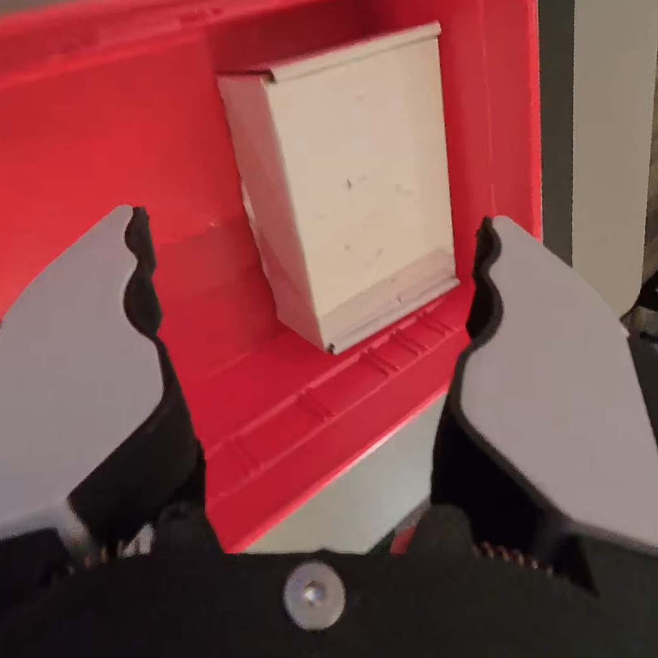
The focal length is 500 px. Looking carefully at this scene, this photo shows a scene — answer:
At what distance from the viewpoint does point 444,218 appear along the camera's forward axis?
30.1 centimetres

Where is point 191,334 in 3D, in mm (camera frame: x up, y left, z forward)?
(0, 80, 295)

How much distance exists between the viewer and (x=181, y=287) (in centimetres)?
28.0

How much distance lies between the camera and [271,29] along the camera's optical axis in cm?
24.7

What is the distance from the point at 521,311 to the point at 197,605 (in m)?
0.068

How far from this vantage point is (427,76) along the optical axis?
0.828 feet

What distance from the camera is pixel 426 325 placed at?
32.2cm

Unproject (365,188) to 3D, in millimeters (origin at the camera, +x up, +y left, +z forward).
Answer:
(76, -19, 259)

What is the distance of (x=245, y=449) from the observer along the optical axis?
0.272 metres

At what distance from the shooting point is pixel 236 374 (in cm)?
31.2

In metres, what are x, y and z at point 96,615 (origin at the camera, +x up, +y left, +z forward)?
(-0.026, 0.022, 0.052)

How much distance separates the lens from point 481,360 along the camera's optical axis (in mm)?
83

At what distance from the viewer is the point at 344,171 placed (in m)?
0.247
